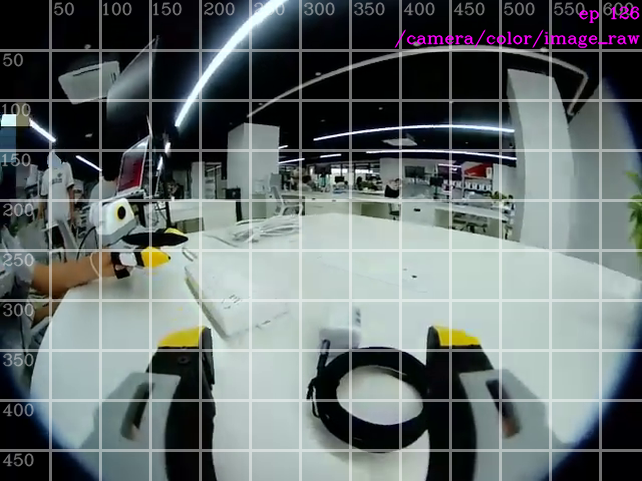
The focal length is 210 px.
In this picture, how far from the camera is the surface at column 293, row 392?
142 mm
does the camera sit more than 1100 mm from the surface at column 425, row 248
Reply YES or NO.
NO
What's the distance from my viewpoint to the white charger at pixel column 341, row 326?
168 mm
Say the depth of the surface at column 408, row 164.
4833 mm
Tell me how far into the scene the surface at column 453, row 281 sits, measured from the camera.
329 mm
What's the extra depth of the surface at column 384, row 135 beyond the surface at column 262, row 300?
4505 mm
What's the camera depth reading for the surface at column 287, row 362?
177 mm
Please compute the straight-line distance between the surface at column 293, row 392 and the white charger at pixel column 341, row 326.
71 mm
